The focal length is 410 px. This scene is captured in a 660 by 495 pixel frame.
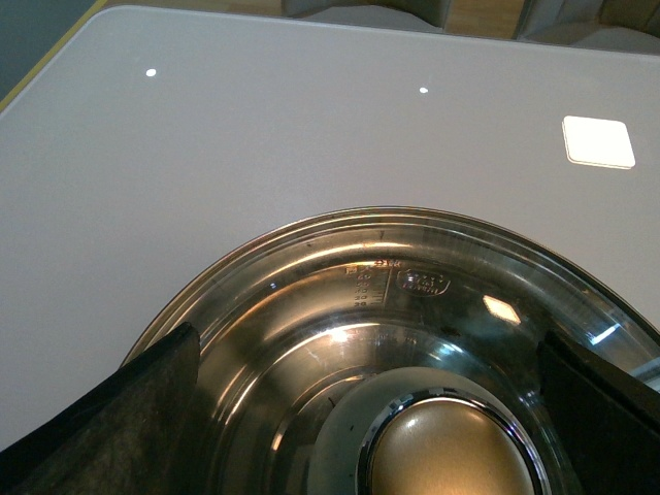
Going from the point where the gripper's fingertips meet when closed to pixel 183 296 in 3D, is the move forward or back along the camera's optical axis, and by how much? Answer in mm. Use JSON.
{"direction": "forward", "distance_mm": 77}

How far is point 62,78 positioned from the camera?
1.670ft

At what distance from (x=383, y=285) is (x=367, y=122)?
286 mm

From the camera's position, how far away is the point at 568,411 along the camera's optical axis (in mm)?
88

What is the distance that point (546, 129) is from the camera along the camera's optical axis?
0.449 meters

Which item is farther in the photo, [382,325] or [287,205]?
[287,205]

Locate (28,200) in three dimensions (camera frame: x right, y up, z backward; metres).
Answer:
(-0.299, 0.052, -0.405)

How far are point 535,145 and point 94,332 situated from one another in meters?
0.459

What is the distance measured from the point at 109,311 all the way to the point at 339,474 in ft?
0.975

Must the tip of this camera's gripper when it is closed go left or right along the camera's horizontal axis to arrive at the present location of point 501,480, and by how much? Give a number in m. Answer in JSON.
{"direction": "right", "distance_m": 0.032}

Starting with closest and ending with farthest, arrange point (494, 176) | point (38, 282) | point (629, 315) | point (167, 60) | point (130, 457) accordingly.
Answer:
point (130, 457), point (629, 315), point (38, 282), point (494, 176), point (167, 60)

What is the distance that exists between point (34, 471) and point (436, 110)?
48.1 cm

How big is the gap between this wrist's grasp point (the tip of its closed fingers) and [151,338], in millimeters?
106

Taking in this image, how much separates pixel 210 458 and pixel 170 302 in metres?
0.099

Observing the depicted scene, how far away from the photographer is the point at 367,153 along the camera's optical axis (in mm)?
433

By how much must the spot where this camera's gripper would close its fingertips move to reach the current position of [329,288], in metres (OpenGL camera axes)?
(-0.009, 0.003, -0.117)

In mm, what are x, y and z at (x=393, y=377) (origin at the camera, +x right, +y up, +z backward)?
(19, -37, -120)

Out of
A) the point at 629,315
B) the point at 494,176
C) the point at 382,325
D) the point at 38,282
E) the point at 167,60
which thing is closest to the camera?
the point at 629,315

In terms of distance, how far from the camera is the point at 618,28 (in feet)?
3.498

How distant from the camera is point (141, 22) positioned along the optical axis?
0.574 metres

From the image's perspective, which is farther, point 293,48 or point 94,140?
point 293,48

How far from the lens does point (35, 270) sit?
1.179ft

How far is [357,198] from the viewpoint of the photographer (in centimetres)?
40.0

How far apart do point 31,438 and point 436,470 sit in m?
0.080

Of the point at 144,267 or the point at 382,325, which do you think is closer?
the point at 382,325

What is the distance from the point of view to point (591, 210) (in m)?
0.390

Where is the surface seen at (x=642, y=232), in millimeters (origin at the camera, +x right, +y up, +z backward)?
(289, 19, -375)
